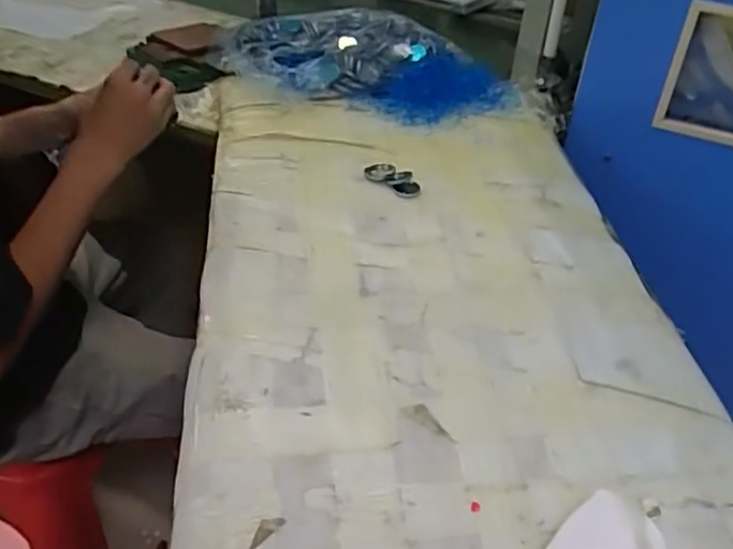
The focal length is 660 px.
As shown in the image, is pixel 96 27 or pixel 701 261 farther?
pixel 96 27

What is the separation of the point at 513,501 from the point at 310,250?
1.021ft

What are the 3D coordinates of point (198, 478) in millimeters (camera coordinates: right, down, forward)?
(-115, 140, 465)

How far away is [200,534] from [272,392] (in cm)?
11.8

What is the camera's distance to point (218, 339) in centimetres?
56.4

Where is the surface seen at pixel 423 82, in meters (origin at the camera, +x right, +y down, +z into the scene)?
(0.081, -0.270, 0.916)

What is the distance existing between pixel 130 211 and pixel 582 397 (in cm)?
86.0

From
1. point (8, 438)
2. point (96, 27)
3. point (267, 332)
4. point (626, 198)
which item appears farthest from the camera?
point (96, 27)

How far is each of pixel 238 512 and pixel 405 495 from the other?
11.2cm

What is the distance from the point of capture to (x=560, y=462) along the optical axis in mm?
489

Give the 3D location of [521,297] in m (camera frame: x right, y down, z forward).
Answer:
(0.148, 0.022, 0.619)

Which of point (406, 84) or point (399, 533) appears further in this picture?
point (406, 84)

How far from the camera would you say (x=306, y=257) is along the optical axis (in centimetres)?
64.6

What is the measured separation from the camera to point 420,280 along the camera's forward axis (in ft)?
2.07

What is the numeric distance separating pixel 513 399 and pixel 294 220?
0.975 ft

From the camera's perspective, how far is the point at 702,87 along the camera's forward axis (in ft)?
2.87

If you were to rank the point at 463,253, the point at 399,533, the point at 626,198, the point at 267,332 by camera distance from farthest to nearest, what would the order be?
the point at 626,198 → the point at 463,253 → the point at 267,332 → the point at 399,533

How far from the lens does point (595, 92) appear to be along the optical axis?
0.97 m

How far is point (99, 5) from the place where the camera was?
4.210ft

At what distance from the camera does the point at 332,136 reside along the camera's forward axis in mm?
825

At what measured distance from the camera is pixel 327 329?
575 millimetres

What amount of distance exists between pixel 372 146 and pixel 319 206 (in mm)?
152

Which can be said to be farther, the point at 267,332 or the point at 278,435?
the point at 267,332
